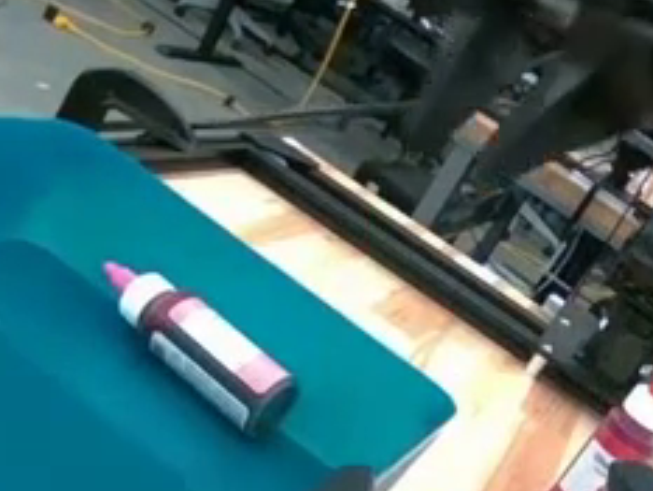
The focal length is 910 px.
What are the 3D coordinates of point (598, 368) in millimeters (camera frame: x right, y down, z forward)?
(225, 102, 728)

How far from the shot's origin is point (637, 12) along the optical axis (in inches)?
12.64

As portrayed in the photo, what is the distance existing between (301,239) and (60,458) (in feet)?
1.488

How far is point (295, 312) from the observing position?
45.3cm

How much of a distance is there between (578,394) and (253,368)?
396 mm

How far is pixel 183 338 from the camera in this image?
0.439m

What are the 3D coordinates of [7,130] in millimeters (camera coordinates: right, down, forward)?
(-153, -54, 464)

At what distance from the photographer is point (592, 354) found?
0.734 meters

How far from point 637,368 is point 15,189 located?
1.612 ft

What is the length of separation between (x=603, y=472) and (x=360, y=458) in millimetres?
160

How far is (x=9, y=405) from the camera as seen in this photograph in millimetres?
296

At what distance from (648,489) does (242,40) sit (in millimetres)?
4341

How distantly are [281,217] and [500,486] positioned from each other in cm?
31.8

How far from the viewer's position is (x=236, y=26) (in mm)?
4326

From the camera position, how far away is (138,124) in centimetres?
72.3

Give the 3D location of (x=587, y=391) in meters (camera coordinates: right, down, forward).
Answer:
(0.218, 0.121, 0.734)

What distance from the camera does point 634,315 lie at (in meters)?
0.718

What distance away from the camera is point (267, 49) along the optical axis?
426.8 centimetres
